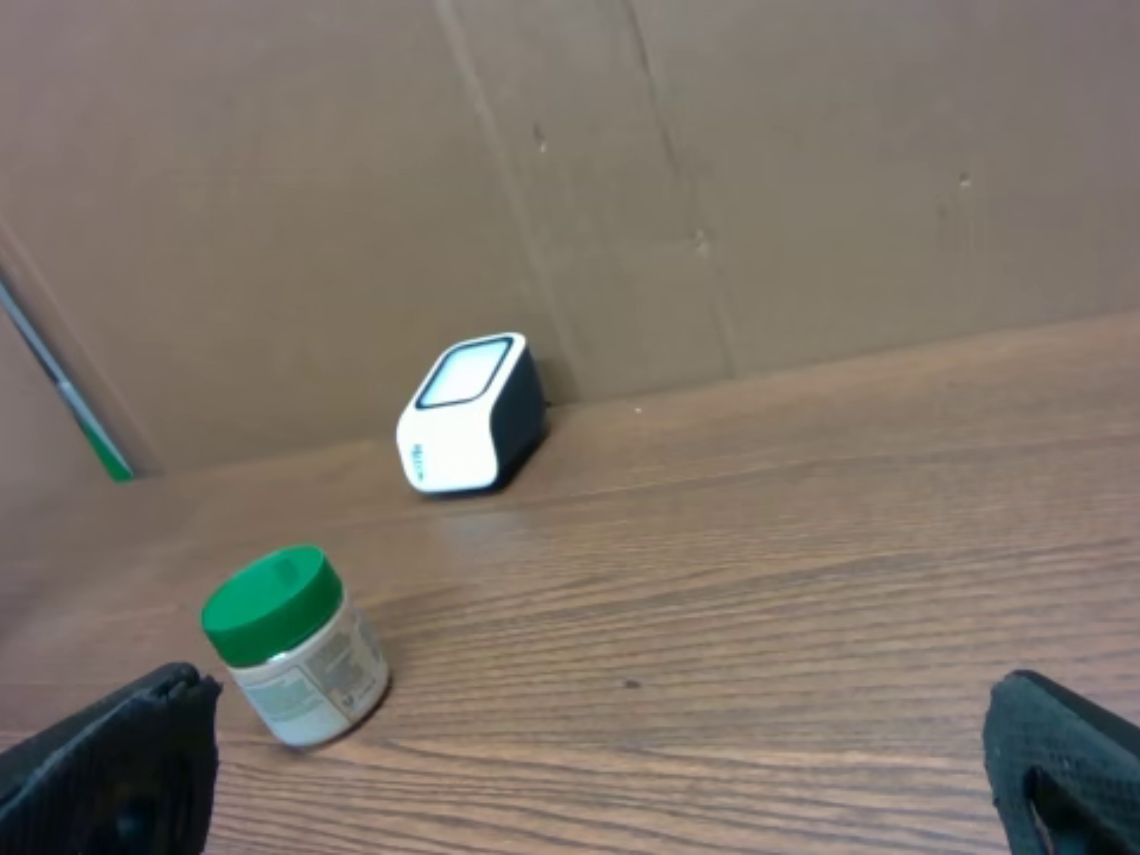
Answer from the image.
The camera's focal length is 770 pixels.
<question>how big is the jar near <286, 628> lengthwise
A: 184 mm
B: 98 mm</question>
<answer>B</answer>
